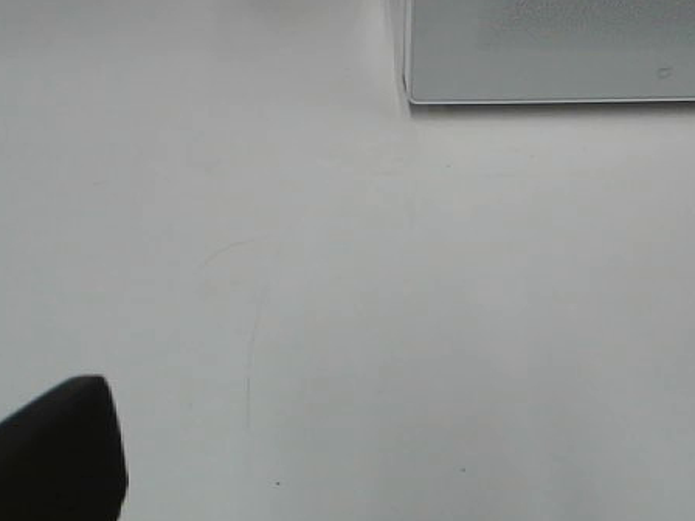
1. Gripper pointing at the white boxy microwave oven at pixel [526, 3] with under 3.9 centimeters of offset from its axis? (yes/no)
no
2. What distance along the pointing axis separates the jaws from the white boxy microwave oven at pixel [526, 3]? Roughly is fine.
0.39 meters
